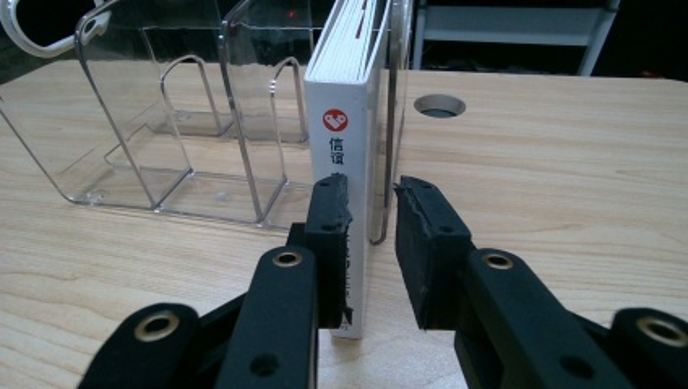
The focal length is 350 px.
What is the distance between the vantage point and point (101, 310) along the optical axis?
0.194m

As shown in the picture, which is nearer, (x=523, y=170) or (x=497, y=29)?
(x=523, y=170)

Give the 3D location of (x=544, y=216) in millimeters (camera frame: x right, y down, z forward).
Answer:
(131, 14, 228)

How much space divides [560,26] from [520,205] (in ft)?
5.508

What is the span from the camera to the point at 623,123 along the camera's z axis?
1.003 ft

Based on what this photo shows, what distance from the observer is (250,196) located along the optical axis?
0.840ft

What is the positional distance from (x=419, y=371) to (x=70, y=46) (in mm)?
307

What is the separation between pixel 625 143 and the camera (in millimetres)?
284

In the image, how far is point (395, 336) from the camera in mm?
174

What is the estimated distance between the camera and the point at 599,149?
0.279 m

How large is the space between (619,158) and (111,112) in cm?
35.1

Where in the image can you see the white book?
(344,138)

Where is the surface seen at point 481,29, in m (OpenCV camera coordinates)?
(0.620, -0.742, 1.581)

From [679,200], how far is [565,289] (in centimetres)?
12.3

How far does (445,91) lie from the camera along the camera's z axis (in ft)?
1.217

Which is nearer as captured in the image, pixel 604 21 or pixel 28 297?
pixel 28 297

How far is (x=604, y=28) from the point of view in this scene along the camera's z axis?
144.5 centimetres

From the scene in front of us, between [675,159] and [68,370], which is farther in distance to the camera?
[675,159]
